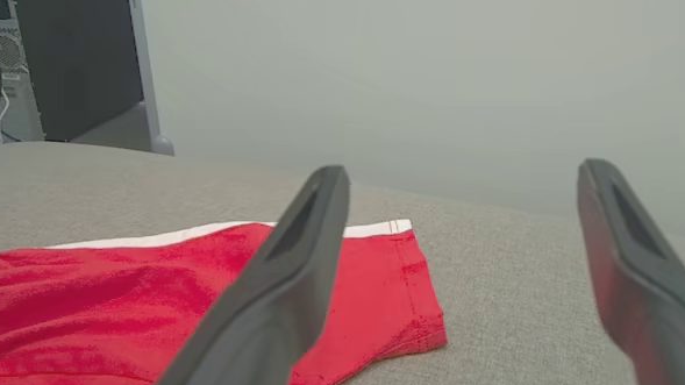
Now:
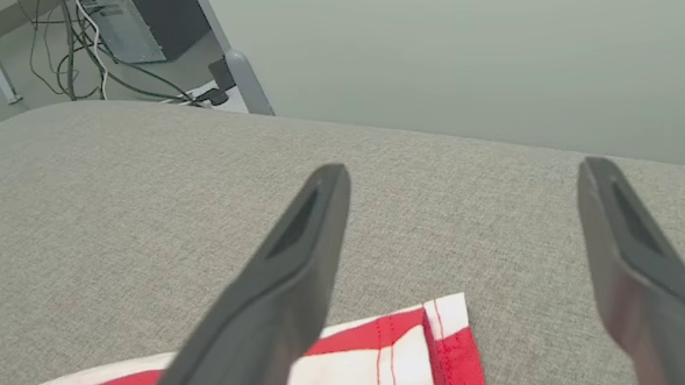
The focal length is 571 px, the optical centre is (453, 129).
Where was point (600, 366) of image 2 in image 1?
[459, 256]
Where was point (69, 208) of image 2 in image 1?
[79, 198]
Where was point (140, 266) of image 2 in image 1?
[163, 225]
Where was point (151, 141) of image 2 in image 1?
[135, 169]
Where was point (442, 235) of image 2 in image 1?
[372, 217]
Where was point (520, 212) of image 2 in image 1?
[415, 210]
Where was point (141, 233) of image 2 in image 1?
[155, 211]
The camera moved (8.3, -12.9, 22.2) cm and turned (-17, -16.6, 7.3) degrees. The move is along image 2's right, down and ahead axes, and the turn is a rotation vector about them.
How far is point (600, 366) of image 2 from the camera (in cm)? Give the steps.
Match in image 1: (459, 256)
Lens distortion: small
Corrected for the turn = (459, 256) rotated by (17, 16.6, -7.3) degrees = (634, 73)
Shift in y = 73 − 366 = -293 px
Pixels from centre = 73 − 129 = -56 px
Depth = (focal length × move down − pixels from centre × move ahead) ÷ shift = (571 × (-12.9) − (-56) × 22.2) ÷ (-293) = (-7365.9 − (-1243.2)) ÷ (-293) = -6122.7 ÷ (-293) = 20.9 cm
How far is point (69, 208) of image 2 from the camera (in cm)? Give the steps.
Match in image 1: (79, 198)
Lens distortion: small
Corrected for the turn = (79, 198) rotated by (17, 16.6, -7.3) degrees = (283, 60)
Shift in x = 283 − 69 = 214 px
Pixels from centre = 283 − 453 = -170 px
Depth = (focal length × move right − pixels from centre × move ahead) ÷ shift = (571 × 8.3 − (-170) × 22.2) ÷ 214 = (4739.3 − (-3774)) ÷ 214 = 8513.3 ÷ 214 = 39.8 cm
